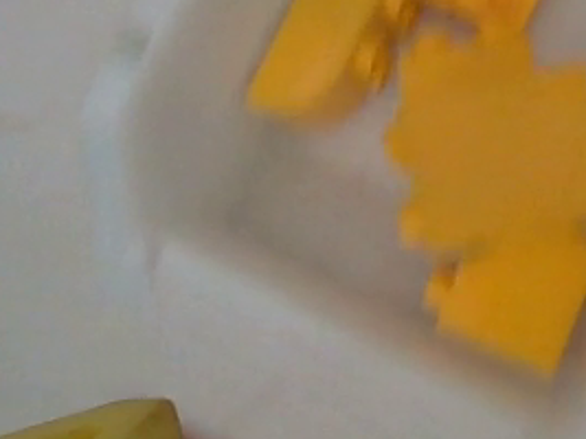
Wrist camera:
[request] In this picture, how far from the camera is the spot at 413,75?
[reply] About 0.197m from the camera.
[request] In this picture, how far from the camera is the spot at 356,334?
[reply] About 0.190m from the camera.
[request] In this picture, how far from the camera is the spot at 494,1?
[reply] About 0.215m from the camera.
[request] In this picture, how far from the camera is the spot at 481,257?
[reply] About 0.192m from the camera.
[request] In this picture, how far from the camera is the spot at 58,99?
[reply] About 0.259m from the camera.
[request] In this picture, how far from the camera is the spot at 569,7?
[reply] About 0.222m from the camera.
